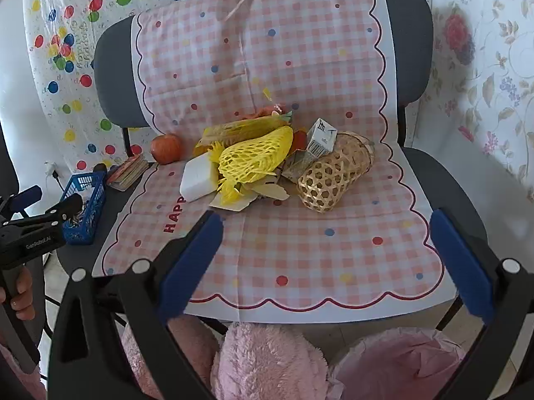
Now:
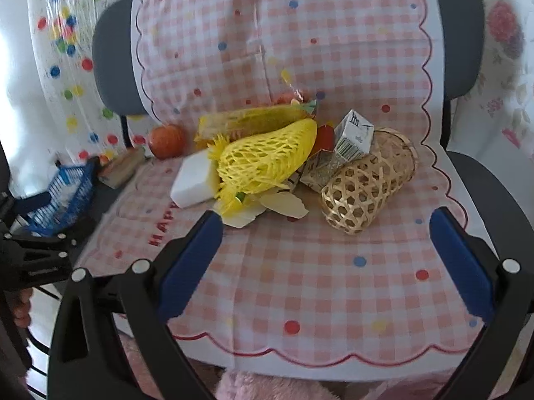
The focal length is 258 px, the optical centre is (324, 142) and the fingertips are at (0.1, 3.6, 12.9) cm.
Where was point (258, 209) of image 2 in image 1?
[251, 197]
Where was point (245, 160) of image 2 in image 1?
[241, 160]
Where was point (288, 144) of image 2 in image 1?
[272, 146]
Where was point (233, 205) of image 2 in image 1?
[232, 195]
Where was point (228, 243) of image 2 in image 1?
[230, 224]
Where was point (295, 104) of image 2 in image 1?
[275, 115]
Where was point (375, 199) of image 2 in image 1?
[337, 184]
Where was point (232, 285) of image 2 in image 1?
[235, 254]
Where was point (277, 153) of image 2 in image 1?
[265, 153]
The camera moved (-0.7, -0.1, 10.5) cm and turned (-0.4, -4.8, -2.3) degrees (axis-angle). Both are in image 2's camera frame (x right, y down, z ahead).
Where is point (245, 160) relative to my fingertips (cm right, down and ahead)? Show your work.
Same point in image 1: (241, 160)
Lens distortion: too large to triangulate
Estimated depth ~ 28.0 cm
Right of the camera ~ -8.8 cm
Down from the camera ~ 2.1 cm
Offset = (right, down, depth) - fingertips = (-8.8, 2.1, 28.0) - (0.1, 3.6, 12.9) = (-8.9, -1.5, 15.1) cm
Would closing now pinch that exact spot? no
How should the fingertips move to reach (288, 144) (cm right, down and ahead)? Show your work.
Same point in image 1: (272, 146)
Lens distortion: small
Corrected for the turn = (272, 146) rotated by (0.4, 4.8, 2.3) degrees = (294, 143)
Disparity in x = 294 - 288 = 6 px, too small to triangulate
Estimated depth ~ 27.4 cm
Right of the camera = (x - centre x) * depth / focal length = (288 - 324) * 27.4 / 258 = -3.8 cm
Down from the camera = (y - centre y) * depth / focal length = (144 - 142) * 27.4 / 258 = 0.2 cm
Offset = (right, down, depth) - fingertips = (-3.8, 0.2, 27.4) - (0.1, 3.6, 12.9) = (-3.9, -3.4, 14.5) cm
Would closing now pinch that exact spot? no
